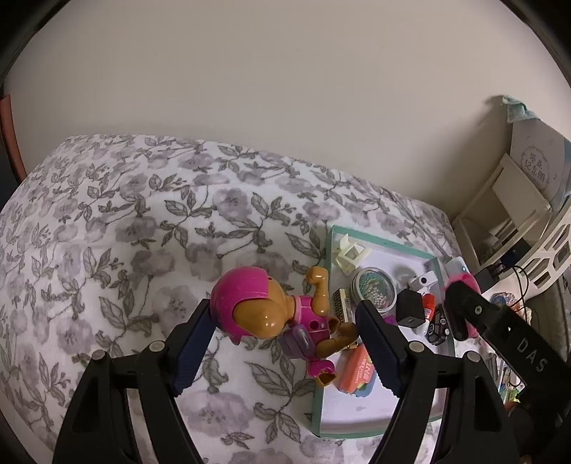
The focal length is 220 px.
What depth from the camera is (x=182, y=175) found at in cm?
37.5

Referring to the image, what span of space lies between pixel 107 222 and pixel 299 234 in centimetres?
32.7

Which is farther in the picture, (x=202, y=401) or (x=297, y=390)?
(x=297, y=390)

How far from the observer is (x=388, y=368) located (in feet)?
0.224

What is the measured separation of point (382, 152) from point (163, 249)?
494 millimetres

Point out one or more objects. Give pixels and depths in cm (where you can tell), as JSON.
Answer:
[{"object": "teal-rimmed tray", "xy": [378, 430]}, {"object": "floral bed", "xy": [107, 221], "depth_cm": 27.8}]

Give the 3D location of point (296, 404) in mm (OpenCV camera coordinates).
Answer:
(14, 180, 201)

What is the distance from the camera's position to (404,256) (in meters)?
0.362

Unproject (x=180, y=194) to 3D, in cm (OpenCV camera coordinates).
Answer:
(-18.1, -8.8, 34.4)

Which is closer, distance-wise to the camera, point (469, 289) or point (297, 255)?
point (469, 289)

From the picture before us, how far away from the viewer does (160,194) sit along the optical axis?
33.5cm

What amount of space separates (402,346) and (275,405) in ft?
0.644

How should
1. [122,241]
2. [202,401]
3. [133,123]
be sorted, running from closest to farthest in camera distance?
1. [202,401]
2. [122,241]
3. [133,123]

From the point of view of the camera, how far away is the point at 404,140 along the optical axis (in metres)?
0.418

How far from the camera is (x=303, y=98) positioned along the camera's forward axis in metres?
0.384

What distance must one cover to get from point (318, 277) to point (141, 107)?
0.610 m

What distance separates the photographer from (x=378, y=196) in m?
0.467

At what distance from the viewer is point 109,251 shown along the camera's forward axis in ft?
0.822
